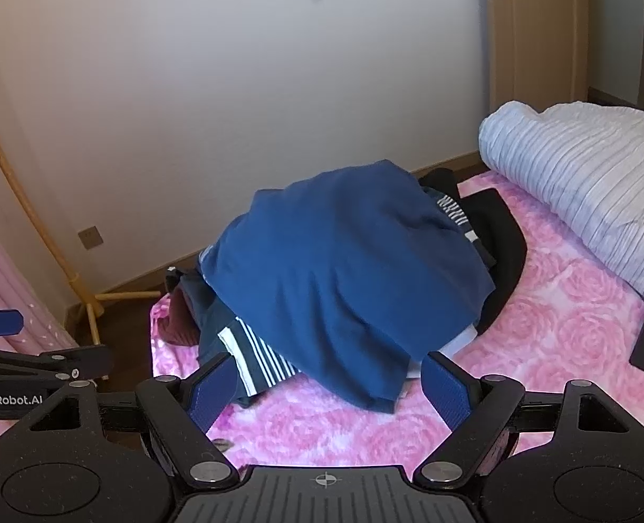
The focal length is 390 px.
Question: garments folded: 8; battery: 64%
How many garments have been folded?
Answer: 8 garments have been folded.

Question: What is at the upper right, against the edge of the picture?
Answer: A rolled, striped white quilt

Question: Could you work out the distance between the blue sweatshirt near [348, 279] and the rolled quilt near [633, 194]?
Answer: Somewhere around 56.1 centimeters.

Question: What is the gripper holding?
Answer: Nothing, it's empty

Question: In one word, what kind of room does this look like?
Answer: Bedroom

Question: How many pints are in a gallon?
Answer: Eight pints

